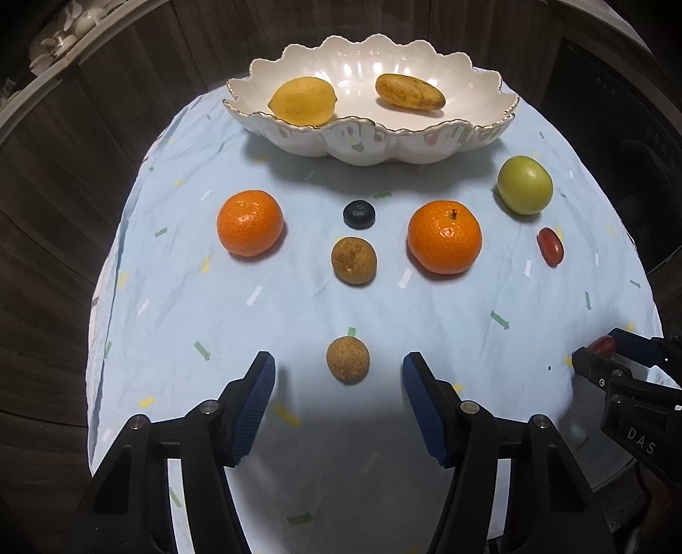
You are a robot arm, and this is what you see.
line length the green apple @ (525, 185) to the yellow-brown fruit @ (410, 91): 15 centimetres.
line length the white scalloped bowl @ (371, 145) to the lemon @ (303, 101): 10 centimetres.
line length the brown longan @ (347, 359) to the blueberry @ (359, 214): 10 centimetres.
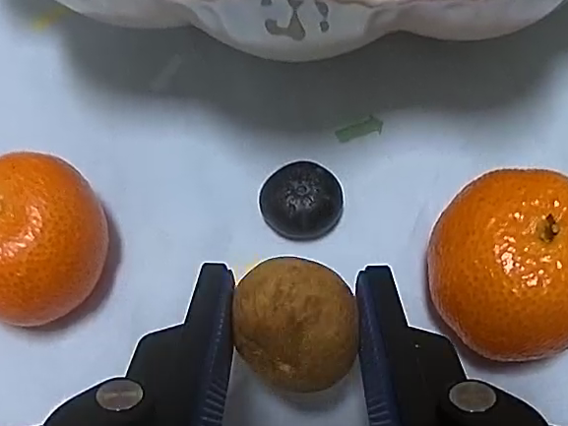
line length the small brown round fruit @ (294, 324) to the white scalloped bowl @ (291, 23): 6 centimetres.
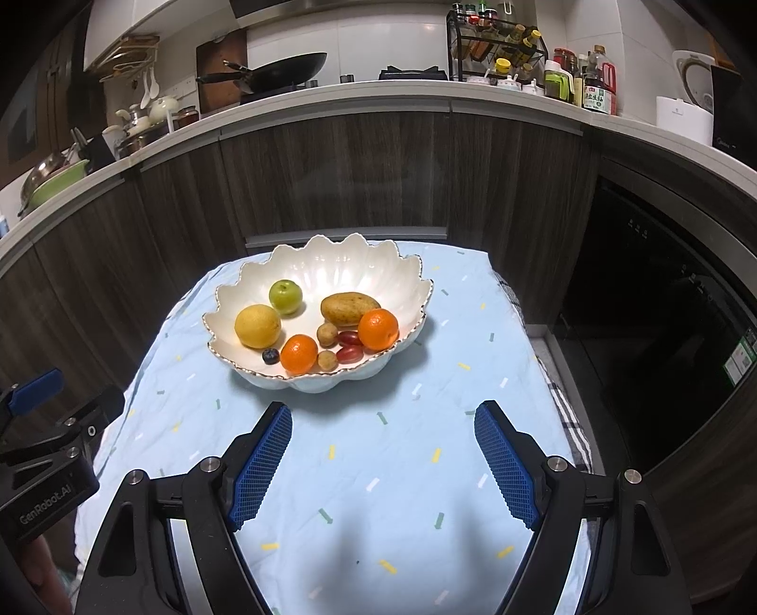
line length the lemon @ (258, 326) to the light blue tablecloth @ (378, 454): 20 centimetres.
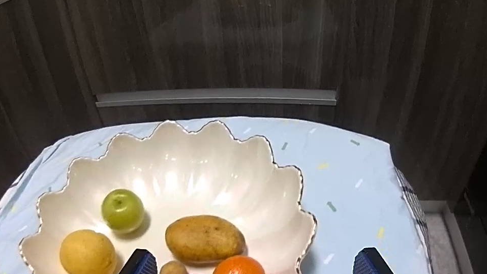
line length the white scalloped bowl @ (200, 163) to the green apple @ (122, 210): 11 centimetres.
